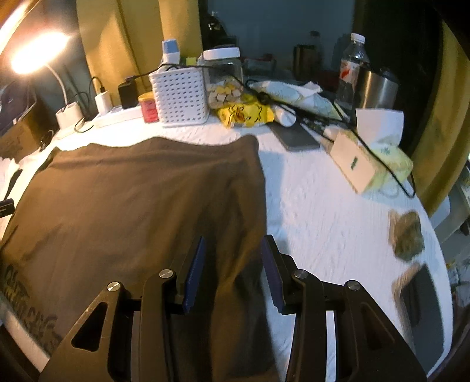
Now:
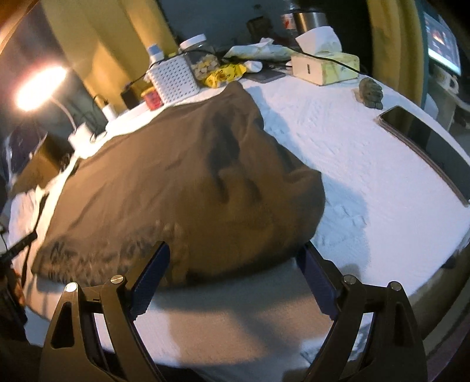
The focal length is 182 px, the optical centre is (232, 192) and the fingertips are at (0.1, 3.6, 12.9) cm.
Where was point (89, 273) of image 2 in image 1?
[40, 330]
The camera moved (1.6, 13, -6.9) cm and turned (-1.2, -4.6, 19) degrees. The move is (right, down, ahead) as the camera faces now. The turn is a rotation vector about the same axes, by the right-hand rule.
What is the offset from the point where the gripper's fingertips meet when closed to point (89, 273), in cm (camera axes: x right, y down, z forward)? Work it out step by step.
Match in image 1: (40, 330)
Lens distortion: too large to triangulate
Depth by eye: about 14.8 cm
Right of the camera: about -16.9 cm
Down from the camera: about 9.6 cm
Offset = (right, down, depth) - fingertips = (-16.9, 9.6, 14.8) - (0.1, 3.6, 12.9) = (-17.0, 6.0, 1.9) cm
Between the fingers? no
